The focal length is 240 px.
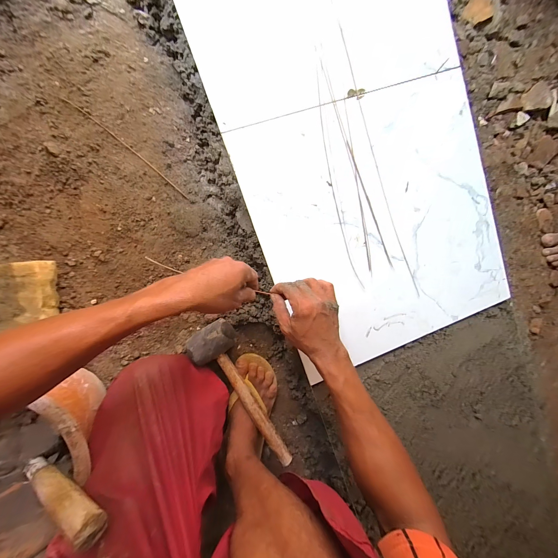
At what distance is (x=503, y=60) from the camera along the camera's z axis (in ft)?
1.900

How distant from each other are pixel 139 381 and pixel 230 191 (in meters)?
0.357

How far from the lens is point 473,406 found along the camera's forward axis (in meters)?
0.571

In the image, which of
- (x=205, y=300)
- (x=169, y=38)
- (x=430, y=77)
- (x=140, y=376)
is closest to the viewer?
(x=205, y=300)

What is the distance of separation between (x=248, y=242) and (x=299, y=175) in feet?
0.527

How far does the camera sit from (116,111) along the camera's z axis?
0.438 metres

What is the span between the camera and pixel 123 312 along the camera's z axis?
0.239m

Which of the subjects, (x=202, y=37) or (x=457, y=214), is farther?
(x=457, y=214)

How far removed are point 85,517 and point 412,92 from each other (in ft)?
2.634

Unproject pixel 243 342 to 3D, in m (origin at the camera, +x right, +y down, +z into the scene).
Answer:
(-0.077, 0.138, 0.529)

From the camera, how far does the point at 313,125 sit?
1.485 ft

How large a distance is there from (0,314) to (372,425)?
1.955 feet

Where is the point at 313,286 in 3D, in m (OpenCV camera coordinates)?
(0.051, 0.010, 0.361)

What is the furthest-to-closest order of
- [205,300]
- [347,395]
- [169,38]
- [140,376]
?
[169,38] > [140,376] > [347,395] > [205,300]

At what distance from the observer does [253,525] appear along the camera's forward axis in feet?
0.842

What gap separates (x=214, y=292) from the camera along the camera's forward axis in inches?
11.20

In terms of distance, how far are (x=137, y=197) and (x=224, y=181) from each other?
17.1 cm

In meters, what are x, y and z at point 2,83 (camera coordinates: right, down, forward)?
(-0.464, -0.328, 0.410)

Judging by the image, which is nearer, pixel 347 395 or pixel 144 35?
pixel 347 395

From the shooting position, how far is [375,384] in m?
0.520

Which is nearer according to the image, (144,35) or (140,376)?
(140,376)

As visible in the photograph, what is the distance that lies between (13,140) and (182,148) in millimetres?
274

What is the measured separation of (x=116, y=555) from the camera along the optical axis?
0.911 feet
